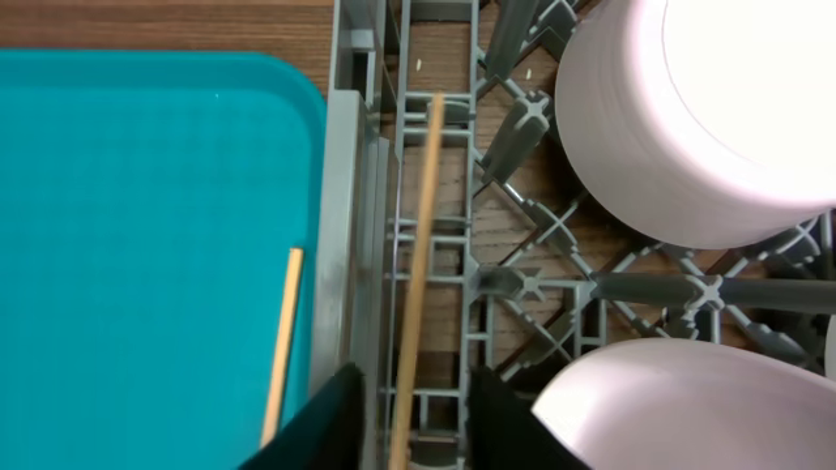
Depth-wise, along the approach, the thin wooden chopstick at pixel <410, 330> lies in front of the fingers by 8.9 centimeters.
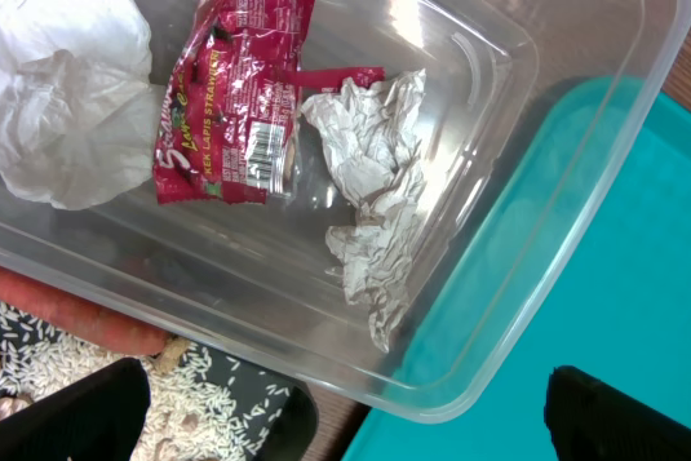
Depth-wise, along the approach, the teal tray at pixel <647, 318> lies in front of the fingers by 16.0 centimeters.
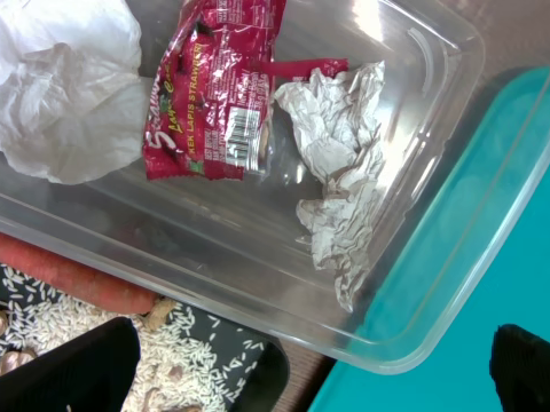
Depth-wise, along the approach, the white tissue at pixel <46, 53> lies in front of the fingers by 10.1 centimeters.
